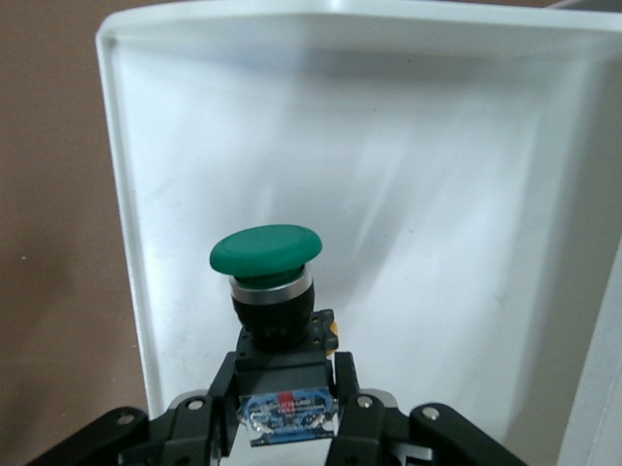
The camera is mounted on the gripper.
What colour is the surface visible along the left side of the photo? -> The surface along the left side is brown.
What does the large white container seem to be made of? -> The white container seems to be made of smooth plastic.
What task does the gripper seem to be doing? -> Handling a push button over a white container
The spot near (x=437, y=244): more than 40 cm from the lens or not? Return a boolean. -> false
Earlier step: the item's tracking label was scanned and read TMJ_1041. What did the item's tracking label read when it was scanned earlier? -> The tracking label read TMJ_1041.
